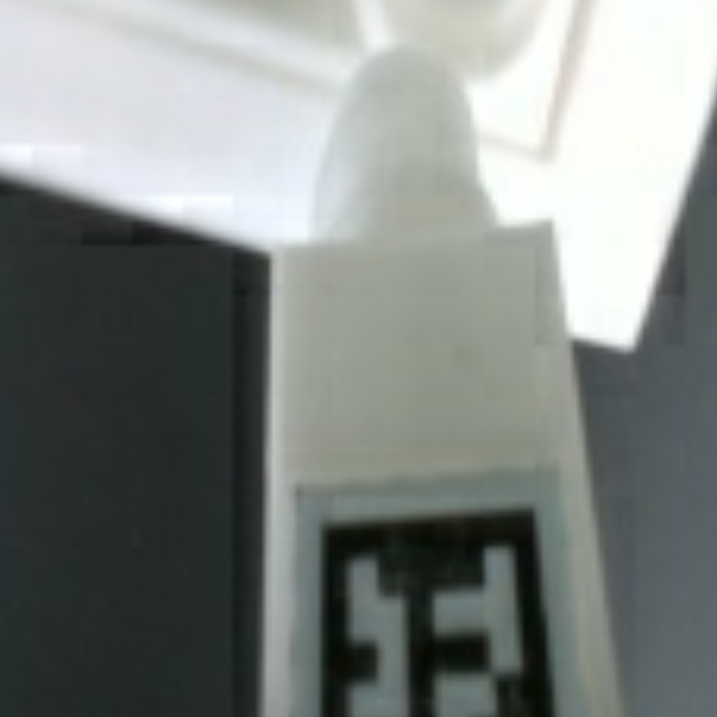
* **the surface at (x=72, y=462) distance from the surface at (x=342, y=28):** 109 mm
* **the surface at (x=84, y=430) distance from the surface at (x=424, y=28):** 109 mm
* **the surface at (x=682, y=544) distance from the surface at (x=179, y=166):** 139 mm
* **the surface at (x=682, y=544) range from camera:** 234 mm
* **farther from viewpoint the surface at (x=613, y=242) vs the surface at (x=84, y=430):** the surface at (x=84, y=430)
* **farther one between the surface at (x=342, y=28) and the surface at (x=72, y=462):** the surface at (x=72, y=462)
